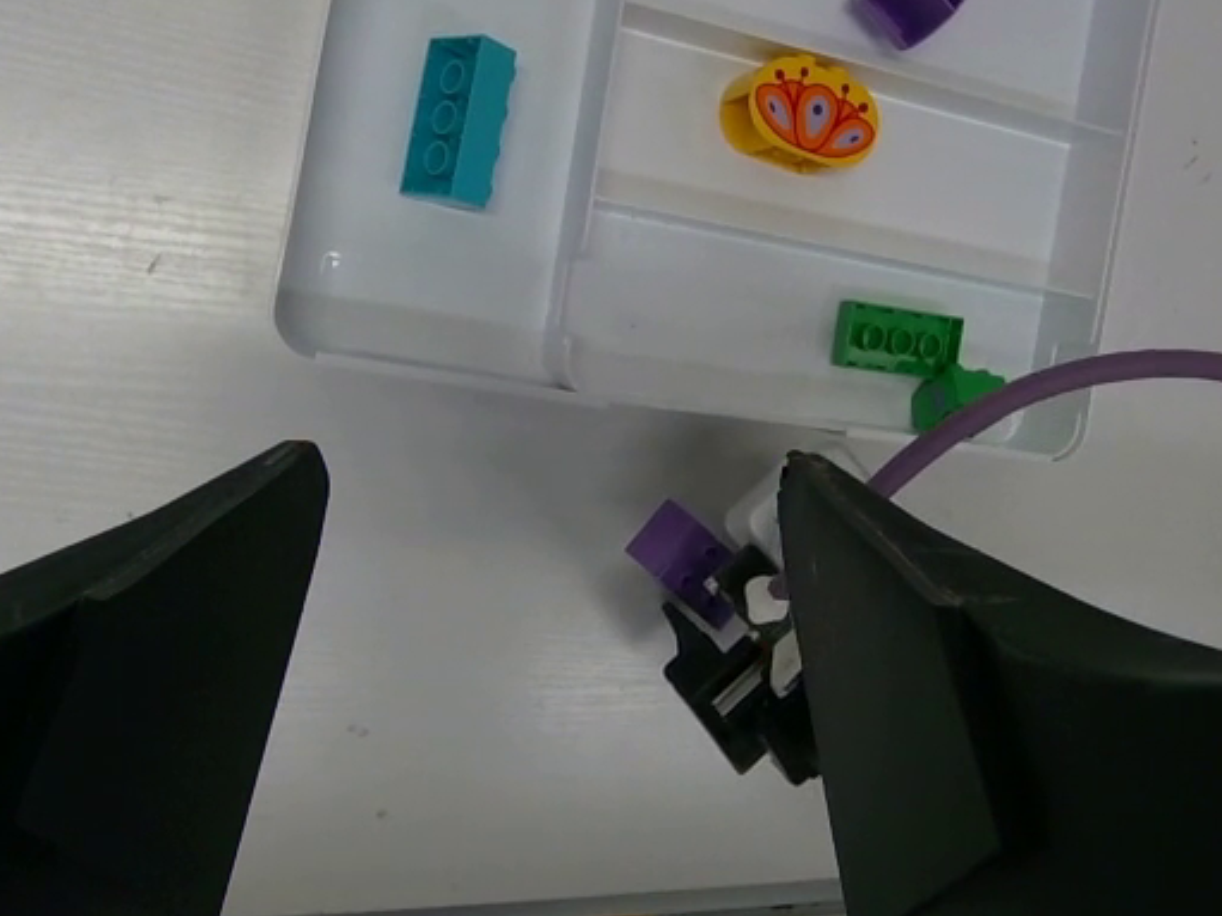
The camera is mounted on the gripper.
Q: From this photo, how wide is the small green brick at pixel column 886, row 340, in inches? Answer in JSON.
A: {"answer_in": 1.2}
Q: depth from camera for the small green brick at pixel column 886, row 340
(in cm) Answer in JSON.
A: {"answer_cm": 44.4}
